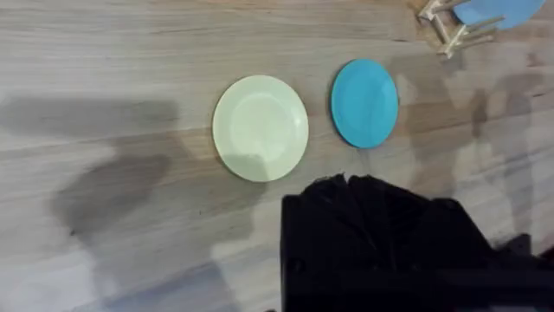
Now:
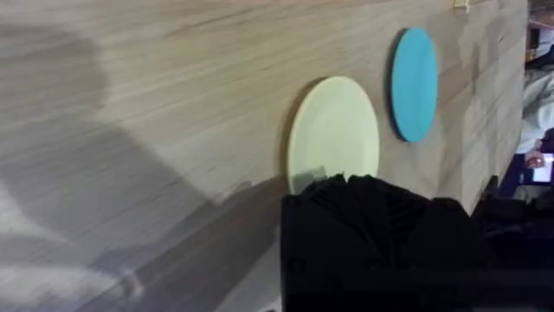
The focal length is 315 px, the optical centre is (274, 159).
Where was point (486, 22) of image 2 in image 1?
[502, 74]
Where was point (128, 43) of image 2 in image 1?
[127, 34]
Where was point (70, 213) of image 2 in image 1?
[82, 98]
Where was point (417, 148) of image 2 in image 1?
[371, 157]
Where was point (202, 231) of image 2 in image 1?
[147, 135]
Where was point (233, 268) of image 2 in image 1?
[163, 165]
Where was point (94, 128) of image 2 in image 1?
[102, 66]
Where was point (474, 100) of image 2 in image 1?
[478, 142]
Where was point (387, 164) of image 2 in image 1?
[326, 156]
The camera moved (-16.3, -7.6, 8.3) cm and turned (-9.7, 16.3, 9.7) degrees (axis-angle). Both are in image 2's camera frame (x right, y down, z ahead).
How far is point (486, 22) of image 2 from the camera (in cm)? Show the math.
Same point in image 1: (502, 74)
Lens distortion: small
With the camera's turn undone = (502, 74) rotated by (9.7, -16.3, -9.7) degrees = (377, 2)
Shift in x = 377 - 486 = -109 px
Pixels from centre = 377 - 274 = 103 px
Depth = (focal length × move right - pixels from centre × move ahead) / shift = (315 × (-16.3) - 103 × 8.3) / (-109) = (-5134.5 - 854.9) / (-109) = -5989.4 / (-109) = 54.9 cm
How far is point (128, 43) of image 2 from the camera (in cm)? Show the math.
Same point in image 1: (127, 34)
Lens distortion: small
With the camera's turn undone = (127, 34) rotated by (9.7, -16.3, -9.7) degrees = (-59, -26)
Shift in x = -59 - 128 = -187 px
Pixels from centre = -59 - 274 = -333 px
Depth = (focal length × move right - pixels from centre × move ahead) / shift = (315 × (-16.3) - (-333) × 8.3) / (-187) = (-5134.5 - (-2763.9)) / (-187) = -2370.6 / (-187) = 12.7 cm
